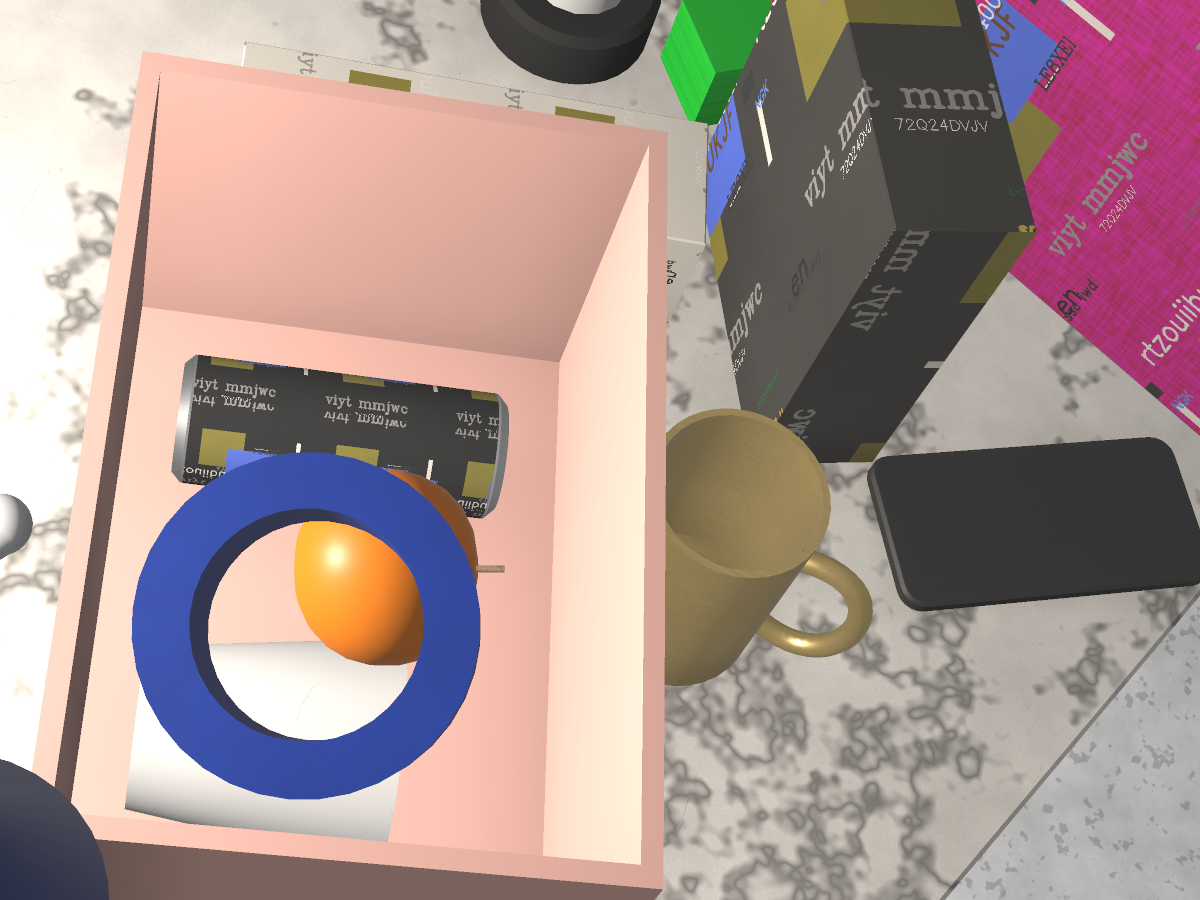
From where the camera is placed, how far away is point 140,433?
2.990 ft

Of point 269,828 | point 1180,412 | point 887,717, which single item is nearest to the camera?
point 269,828

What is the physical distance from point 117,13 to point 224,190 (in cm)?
19.7

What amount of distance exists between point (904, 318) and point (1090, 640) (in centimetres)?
19.6

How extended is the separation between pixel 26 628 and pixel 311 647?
0.436ft

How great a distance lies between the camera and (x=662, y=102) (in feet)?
3.482

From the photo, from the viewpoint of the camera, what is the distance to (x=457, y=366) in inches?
37.85

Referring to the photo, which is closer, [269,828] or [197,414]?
[269,828]

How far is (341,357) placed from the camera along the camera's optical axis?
0.950 metres

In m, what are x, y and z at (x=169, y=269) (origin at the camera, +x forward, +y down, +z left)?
(0.914, -0.076, 0.182)

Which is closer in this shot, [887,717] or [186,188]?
[186,188]

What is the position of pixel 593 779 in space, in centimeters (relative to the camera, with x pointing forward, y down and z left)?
(78.5, 11.9, 0.2)

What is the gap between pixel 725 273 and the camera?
3.299 ft

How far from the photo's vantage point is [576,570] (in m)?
0.869

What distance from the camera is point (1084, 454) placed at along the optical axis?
3.309 feet

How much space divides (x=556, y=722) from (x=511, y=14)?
0.352 meters

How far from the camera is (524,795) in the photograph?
874 millimetres
